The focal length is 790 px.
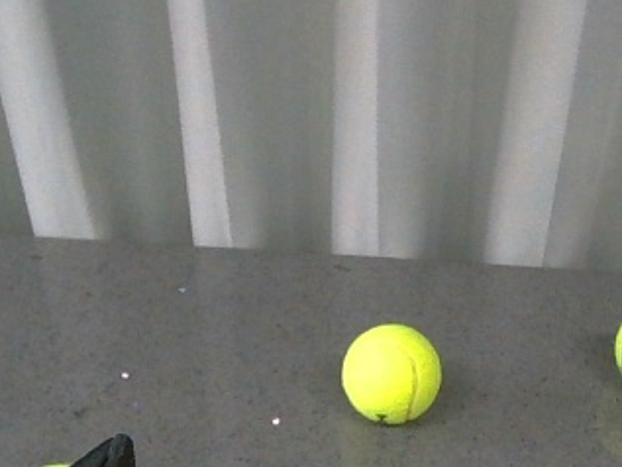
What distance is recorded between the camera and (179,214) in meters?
0.774

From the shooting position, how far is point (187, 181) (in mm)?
745

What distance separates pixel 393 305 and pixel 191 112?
241 mm

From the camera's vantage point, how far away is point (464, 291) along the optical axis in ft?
2.273

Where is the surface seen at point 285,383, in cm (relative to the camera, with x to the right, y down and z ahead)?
(-1.8, 10.9, 56.6)

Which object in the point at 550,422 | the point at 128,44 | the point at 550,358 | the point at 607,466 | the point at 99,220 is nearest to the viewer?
the point at 607,466

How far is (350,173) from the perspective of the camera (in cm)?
71.4

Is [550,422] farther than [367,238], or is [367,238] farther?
[367,238]

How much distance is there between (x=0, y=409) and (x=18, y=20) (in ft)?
1.064

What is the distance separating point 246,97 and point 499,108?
219 millimetres

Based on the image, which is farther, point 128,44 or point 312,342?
point 128,44

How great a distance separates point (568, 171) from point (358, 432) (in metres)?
0.321

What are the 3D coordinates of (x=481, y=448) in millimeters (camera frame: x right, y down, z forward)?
(113, 142, 502)

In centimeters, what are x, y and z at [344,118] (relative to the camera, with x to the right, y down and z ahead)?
(3.0, -9.8, 69.2)

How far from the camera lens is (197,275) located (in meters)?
0.718

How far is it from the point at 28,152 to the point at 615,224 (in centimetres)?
54.7

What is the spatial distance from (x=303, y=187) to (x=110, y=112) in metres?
0.186

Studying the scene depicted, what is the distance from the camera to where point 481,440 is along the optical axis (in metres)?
0.508

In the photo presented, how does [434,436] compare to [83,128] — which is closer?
[434,436]

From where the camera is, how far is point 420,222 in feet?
2.408

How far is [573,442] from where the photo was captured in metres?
0.505

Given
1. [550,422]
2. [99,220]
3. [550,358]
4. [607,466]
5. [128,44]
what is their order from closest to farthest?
[607,466] < [550,422] < [550,358] < [128,44] < [99,220]

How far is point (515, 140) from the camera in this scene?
2.238 ft
